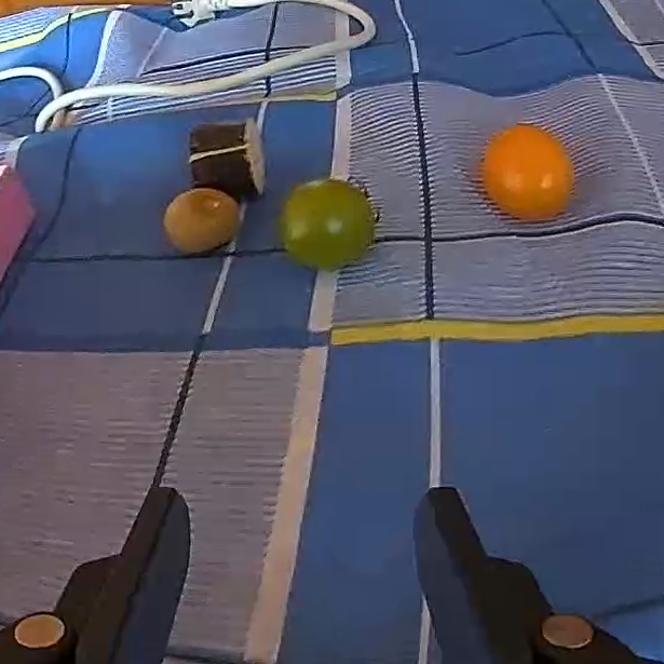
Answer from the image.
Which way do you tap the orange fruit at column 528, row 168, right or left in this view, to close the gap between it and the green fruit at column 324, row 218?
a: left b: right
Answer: a
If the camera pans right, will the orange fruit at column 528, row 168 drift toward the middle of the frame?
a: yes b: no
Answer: a
